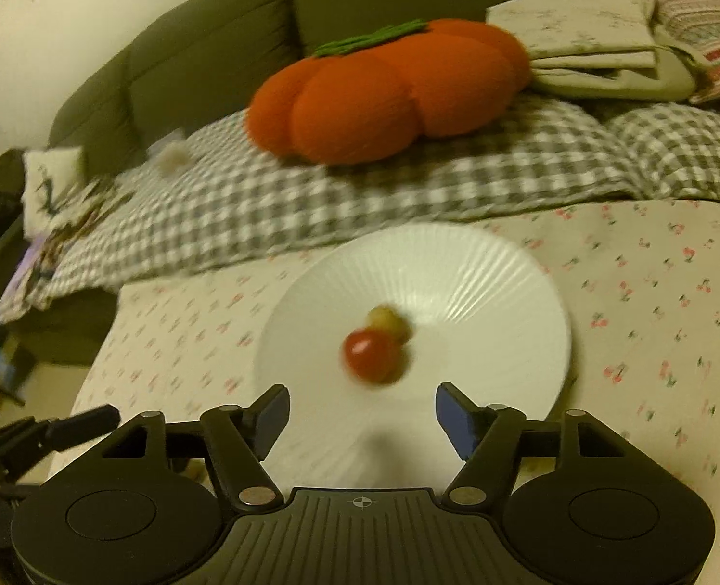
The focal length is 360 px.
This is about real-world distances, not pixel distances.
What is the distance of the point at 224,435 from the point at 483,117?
34.0cm

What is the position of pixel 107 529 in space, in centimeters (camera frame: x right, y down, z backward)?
(-4.2, 3.8, -3.8)

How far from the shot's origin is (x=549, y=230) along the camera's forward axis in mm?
281

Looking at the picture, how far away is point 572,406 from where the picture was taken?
0.190 meters

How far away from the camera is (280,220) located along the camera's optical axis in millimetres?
378

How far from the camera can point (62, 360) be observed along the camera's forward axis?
93.2 centimetres

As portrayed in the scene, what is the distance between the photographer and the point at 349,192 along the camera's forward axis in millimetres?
360

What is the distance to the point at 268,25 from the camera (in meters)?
0.664

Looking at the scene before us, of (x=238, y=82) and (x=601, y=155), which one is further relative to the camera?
(x=238, y=82)

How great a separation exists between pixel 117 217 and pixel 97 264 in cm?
12.4

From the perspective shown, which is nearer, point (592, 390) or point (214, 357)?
point (592, 390)

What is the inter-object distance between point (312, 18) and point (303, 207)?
0.626 m

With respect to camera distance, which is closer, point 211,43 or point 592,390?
point 592,390

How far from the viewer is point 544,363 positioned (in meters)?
0.186

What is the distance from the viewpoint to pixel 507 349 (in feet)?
0.704

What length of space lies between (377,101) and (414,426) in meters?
0.270

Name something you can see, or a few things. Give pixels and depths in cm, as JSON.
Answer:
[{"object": "small yellow-green fruit", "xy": [387, 321], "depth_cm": 25.5}, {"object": "white ribbed plate", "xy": [483, 280], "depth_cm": 25.1}, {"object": "red cherry tomato", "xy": [370, 357], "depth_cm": 23.5}]

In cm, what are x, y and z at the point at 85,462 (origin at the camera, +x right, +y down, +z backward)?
(-5.9, 3.6, -5.3)
